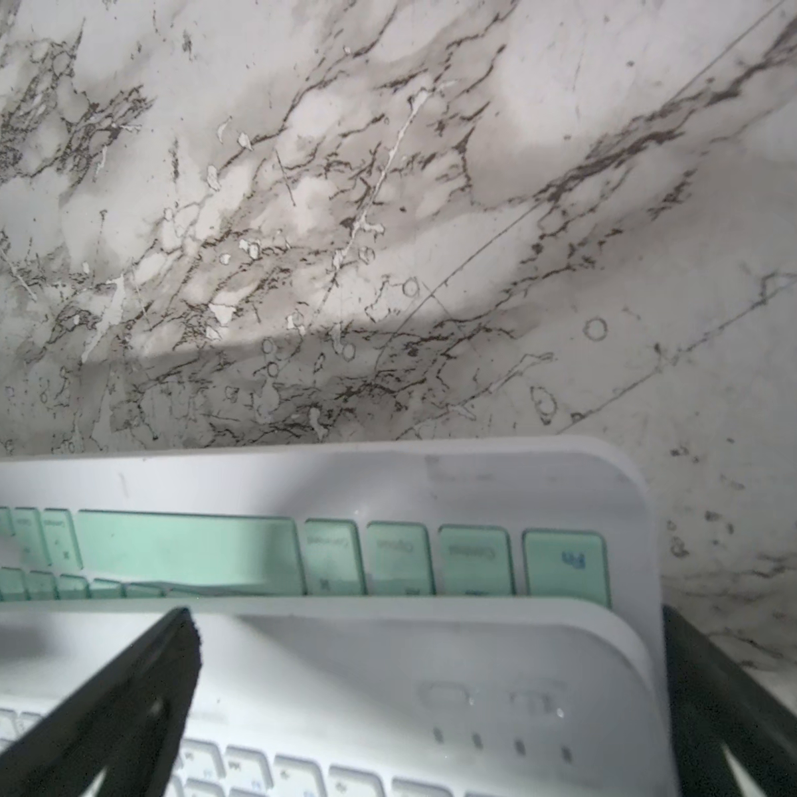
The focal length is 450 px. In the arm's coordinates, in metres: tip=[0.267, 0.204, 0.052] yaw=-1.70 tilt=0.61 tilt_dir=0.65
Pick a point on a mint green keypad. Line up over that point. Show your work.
Mint green keypad: pixel (475, 554)
Where the gripper would land: (425, 636)
Gap right in the picture ≈ 0.007 m
Gap up in the picture ≈ 0.015 m
Picture right, in the arm's axes = (cos(yaw), sin(yaw)) = (cos(-1.70), sin(-1.70)) = (-0.129, -0.992)
Picture up, in the arm's axes = (-sin(yaw), cos(yaw)) = (0.992, -0.129)
Move = gap right · picture right + gap up · picture up = 0.007 · (-0.129, -0.992) + 0.015 · (0.992, -0.129) = (0.014, -0.009) m
Target = tip + move = (0.267, 0.204) + (0.014, -0.009) = (0.281, 0.195) m
Distance to move = √(0.014² + (-0.009)²) = 0.017 m
Lined up already (within 0.02 m)? 0.017 < 0.02, so yes
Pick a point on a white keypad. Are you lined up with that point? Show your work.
White keypad: pixel (244, 762)
Where the gripper would land: (425, 636)
Gap right in the picture ≈ -0.046 m
Gap up in the picture ≈ -0.038 m
Picture right, in the arm's axes = (cos(yaw), sin(yaw)) = (cos(-1.70), sin(-1.70)) = (-0.129, -0.992)
Picture up, in the arm's axes = (-sin(yaw), cos(yaw)) = (0.992, -0.129)
Move = gap right · picture right + gap up · picture up = -0.046 · (-0.129, -0.992) + (-0.038) · (0.992, -0.129) = (-0.032, 0.051) m
Target = tip + move = (0.267, 0.204) + (-0.032, 0.051) = (0.235, 0.255) m
Distance to move = √((-0.032)² + 0.051²) = 0.060 m
Lined up (within 0.02 m)? 0.060 ≥ 0.02, so no
